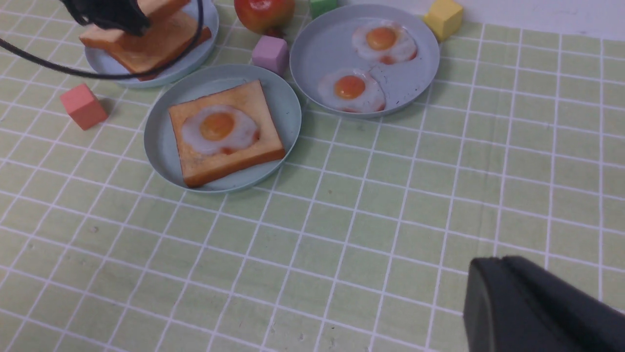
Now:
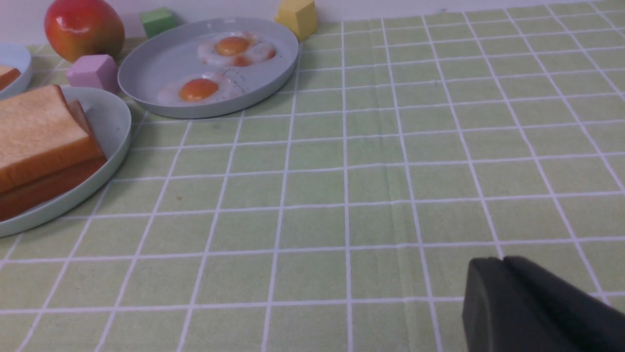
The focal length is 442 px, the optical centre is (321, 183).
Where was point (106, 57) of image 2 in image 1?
[282, 43]
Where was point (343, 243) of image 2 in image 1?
[437, 262]
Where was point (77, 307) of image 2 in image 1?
[266, 260]
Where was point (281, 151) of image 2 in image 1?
[406, 167]
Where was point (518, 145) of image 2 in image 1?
[593, 212]
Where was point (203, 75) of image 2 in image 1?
[354, 70]
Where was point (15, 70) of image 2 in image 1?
[207, 29]
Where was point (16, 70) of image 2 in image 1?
[208, 29]
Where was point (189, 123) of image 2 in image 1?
[340, 119]
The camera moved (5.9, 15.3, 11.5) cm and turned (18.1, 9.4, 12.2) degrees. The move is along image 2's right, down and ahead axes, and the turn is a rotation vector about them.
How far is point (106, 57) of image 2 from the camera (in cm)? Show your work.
In image 1: (282, 43)
Lens distortion: small
Corrected for the turn = (282, 43) rotated by (-18.1, -9.4, -12.2) degrees = (197, 203)
Parallax in y = 203 − 57 = 146 px
Pixels from centre = 203 − 183 = 20 px
Depth = (focal length × move down − pixels from centre × move ahead) / parallax = (442 × 15.3 − 20 × 11.5) / 146 = (6762.6 − 230) / 146 = 6532.6 / 146 = 44.7 cm
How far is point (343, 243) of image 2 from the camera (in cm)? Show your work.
In image 1: (437, 262)
Lens distortion: small
Corrected for the turn = (437, 262) rotated by (-18.1, -9.4, -12.2) degrees = (400, 392)
Parallax in y = 392 − 243 = 149 px
Pixels from centre = 392 − 183 = 209 px
Depth = (focal length × move down − pixels from centre × move ahead) / parallax = (442 × 15.3 − 209 × 11.5) / 149 = (6762.6 − 2403.5) / 149 = 4359.1 / 149 = 29.3 cm
